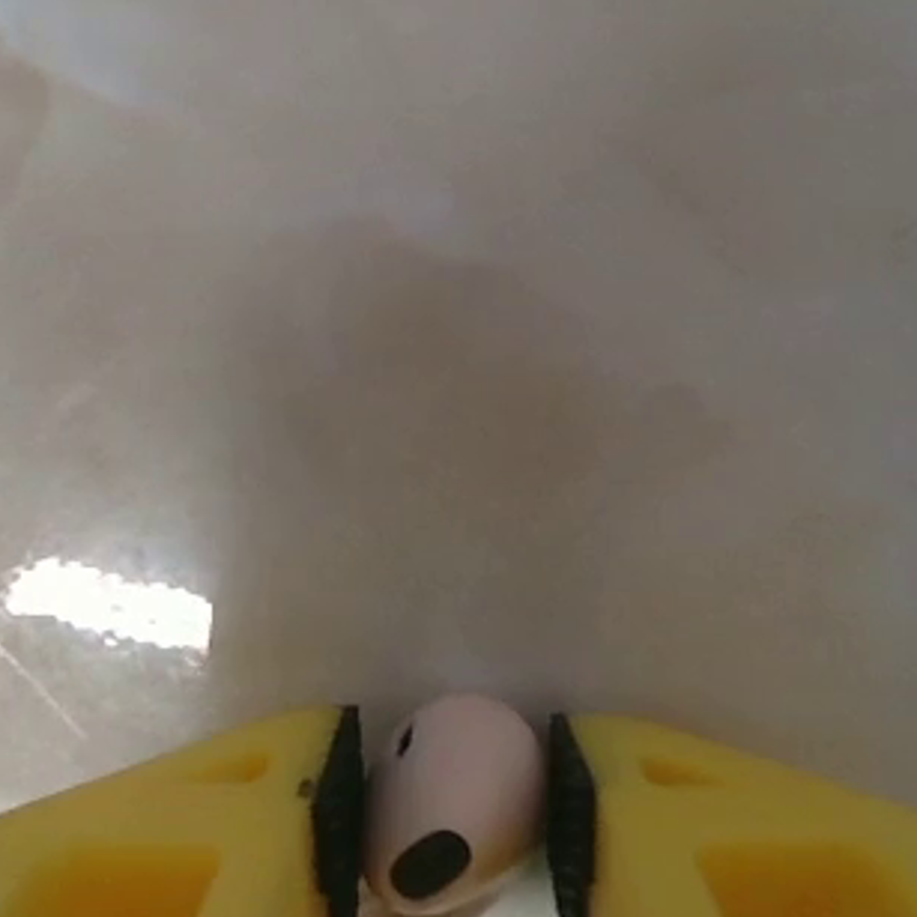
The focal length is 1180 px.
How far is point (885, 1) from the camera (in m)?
0.078
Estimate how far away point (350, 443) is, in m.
0.090
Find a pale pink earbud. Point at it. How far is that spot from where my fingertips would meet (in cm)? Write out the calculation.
Where the fingertips would meet: at (459, 761), depth ≈ 9.3 cm
Pale pink earbud: at (446, 799), depth ≈ 8.6 cm
Forward = object depth − fingertip depth = 8.6 − 9.3 = -0.7 cm
Right of the fingertips ≈ -0.1 cm
Down from the fingertips ≈ 0.0 cm
Distance = √(forward² + right² + down²) = √((-0.7)² + (-0.1)² + 0.0²) = 0.7 cm
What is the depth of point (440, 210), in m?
0.085
